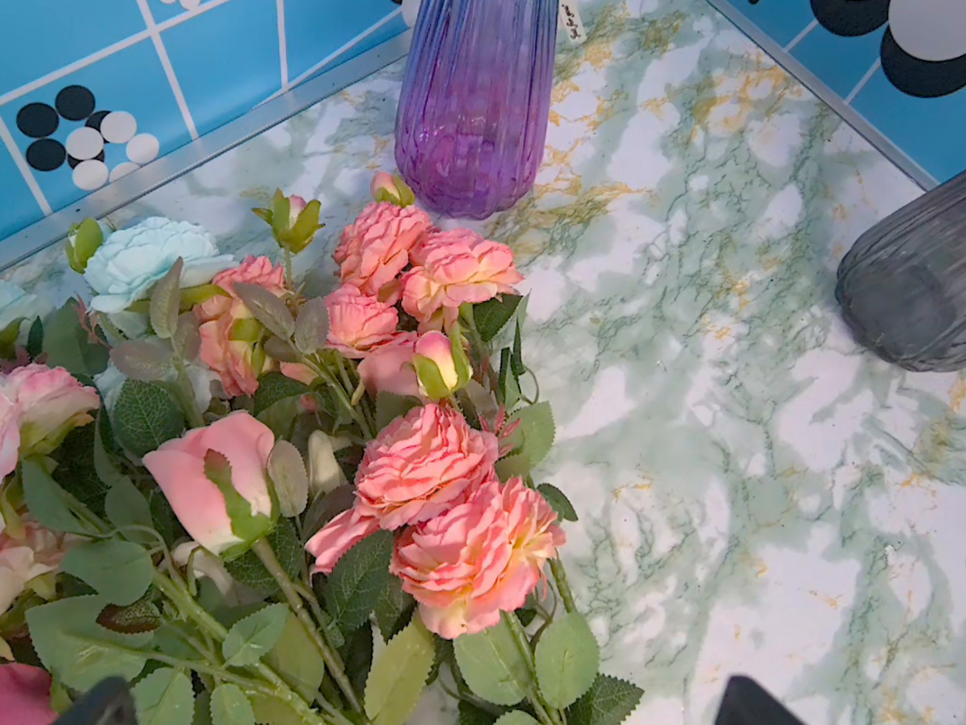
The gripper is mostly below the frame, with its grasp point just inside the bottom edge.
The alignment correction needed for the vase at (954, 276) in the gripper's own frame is 32.4 cm right and 2.6 cm down.
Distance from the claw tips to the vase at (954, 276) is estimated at 42.9 cm.
